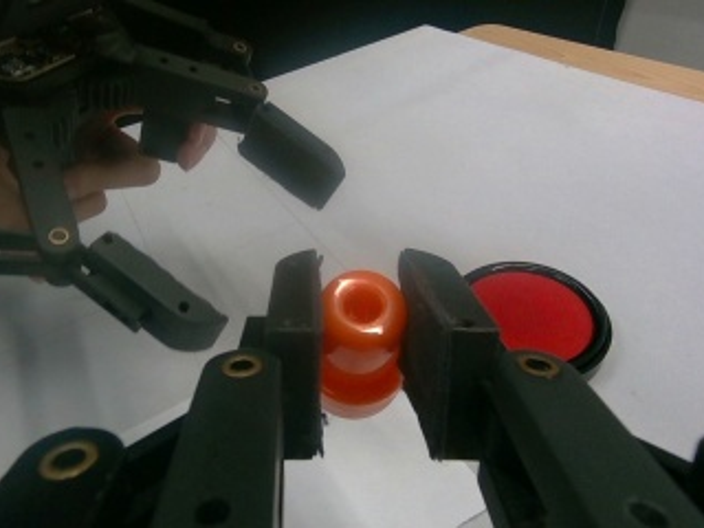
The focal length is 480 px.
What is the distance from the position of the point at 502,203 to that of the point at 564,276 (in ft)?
0.269

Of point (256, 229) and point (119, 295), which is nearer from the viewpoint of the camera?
point (119, 295)

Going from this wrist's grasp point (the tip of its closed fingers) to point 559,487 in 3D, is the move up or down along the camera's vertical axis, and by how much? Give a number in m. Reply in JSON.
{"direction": "down", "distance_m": 0.017}

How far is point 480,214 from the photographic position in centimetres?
29.4

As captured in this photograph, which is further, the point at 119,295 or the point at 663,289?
the point at 663,289

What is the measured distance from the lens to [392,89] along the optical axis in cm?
44.4

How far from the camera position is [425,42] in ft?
1.710

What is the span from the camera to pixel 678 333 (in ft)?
0.711

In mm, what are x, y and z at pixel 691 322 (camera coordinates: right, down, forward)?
(149, 26, 221)

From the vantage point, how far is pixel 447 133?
0.372 m

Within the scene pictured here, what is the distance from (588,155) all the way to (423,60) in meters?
0.221

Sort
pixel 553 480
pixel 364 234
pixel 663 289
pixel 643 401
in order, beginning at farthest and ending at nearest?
pixel 364 234 > pixel 663 289 > pixel 643 401 > pixel 553 480

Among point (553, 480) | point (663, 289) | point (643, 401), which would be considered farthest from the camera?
point (663, 289)

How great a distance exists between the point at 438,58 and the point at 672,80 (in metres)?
0.204

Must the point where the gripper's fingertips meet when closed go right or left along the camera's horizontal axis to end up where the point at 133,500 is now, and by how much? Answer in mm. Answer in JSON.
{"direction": "left", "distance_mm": 28}

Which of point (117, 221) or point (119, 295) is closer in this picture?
point (119, 295)

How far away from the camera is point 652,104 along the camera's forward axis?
0.370 metres

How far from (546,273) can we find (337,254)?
11.2cm

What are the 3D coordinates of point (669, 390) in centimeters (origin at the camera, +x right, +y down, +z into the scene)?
(12.5, 5.0, 19.7)

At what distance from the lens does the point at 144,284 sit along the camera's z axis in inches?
4.67

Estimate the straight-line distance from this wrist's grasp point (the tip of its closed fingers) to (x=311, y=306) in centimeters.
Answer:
3.2

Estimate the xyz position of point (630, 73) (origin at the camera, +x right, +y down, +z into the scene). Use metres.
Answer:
(0.253, -0.174, 0.452)

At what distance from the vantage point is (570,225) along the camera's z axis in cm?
27.8

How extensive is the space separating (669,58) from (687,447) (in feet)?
5.604

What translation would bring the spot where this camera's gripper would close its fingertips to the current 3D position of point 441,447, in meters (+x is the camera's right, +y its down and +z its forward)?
(0.014, 0.023, -0.034)

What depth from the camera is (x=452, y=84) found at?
43.7 centimetres

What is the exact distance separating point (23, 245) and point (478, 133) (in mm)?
322
